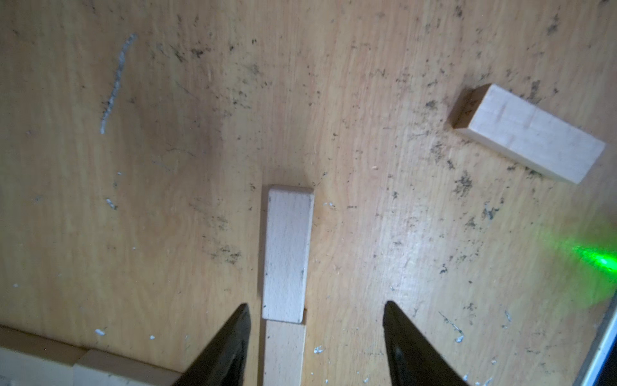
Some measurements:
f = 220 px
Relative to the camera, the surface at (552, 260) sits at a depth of 5.9 in.
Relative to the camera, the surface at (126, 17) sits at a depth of 5.2 in.
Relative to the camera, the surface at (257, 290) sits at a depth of 6.5 in.
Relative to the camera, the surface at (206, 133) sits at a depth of 5.6 in.
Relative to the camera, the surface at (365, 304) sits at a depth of 6.4 in.
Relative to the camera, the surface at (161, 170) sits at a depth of 5.9 in.
